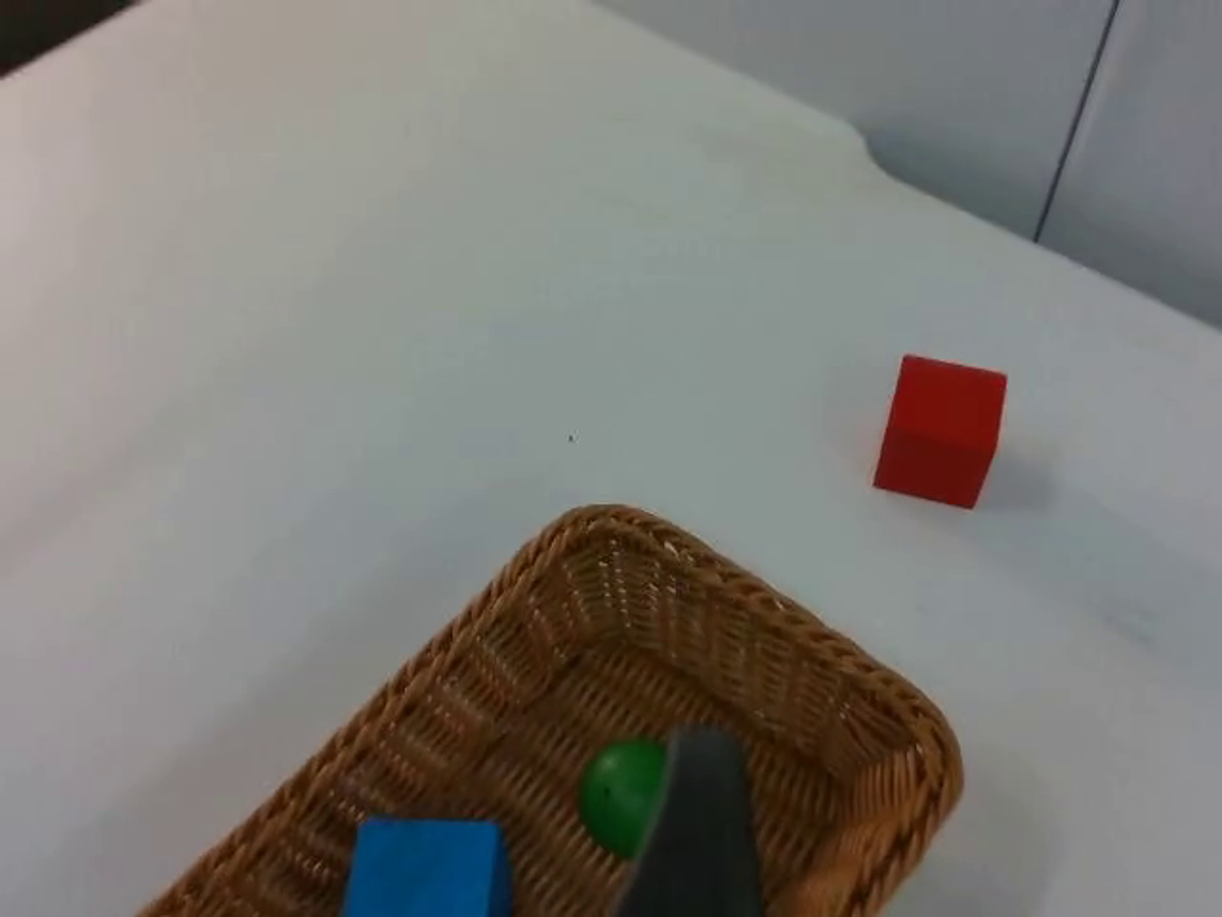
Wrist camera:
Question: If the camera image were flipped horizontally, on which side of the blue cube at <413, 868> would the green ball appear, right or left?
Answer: Left

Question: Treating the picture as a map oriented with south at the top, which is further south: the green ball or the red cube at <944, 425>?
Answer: The red cube

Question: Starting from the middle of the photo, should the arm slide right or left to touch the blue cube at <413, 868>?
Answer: Left

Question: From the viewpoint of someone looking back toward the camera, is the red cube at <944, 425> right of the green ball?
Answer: No

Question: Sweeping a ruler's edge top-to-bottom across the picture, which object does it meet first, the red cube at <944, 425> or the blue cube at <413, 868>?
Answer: The red cube

